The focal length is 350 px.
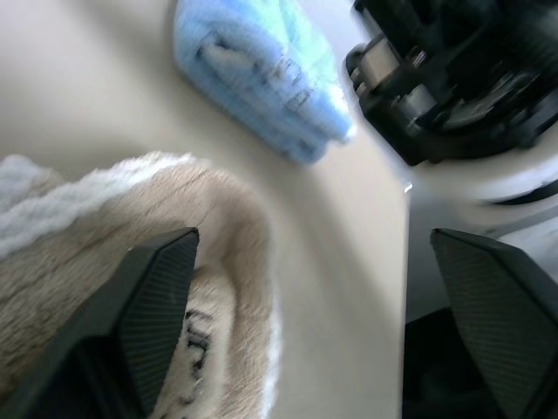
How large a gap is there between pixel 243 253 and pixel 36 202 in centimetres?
6.7

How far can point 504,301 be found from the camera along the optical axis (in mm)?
69

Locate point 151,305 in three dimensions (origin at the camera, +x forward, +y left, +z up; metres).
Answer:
(0.069, 0.025, -0.019)

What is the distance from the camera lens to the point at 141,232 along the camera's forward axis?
97 mm

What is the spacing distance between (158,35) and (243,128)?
0.07m

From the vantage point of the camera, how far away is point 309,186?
26.5 centimetres

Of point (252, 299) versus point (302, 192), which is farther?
point (302, 192)

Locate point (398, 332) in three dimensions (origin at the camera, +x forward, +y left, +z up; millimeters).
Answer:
(275, -96, -97)

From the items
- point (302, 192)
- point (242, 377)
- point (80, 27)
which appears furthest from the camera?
point (302, 192)

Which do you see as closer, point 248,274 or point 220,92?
point 248,274

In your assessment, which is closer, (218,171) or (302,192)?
(218,171)

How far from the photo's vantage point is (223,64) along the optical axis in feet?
0.62

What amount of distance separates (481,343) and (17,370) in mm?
99

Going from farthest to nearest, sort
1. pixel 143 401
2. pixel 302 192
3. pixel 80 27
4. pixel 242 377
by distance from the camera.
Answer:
pixel 302 192 → pixel 80 27 → pixel 242 377 → pixel 143 401

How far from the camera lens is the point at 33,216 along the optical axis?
0.07m

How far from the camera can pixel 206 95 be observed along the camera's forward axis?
0.20 metres

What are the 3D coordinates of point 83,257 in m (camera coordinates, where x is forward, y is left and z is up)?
(0.081, 0.046, -0.011)

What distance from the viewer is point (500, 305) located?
0.07m

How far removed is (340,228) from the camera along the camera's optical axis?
0.902 ft

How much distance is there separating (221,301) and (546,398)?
0.08 meters

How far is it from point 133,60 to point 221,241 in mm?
111

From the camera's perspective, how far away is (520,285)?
0.07 meters
